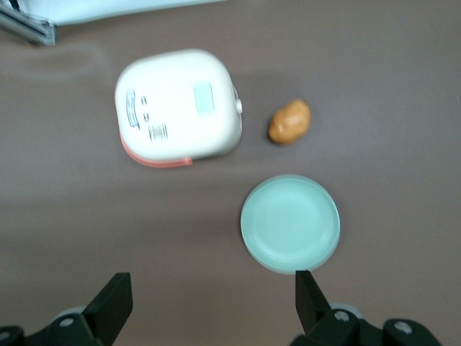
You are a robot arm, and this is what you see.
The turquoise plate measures 20 cm across.
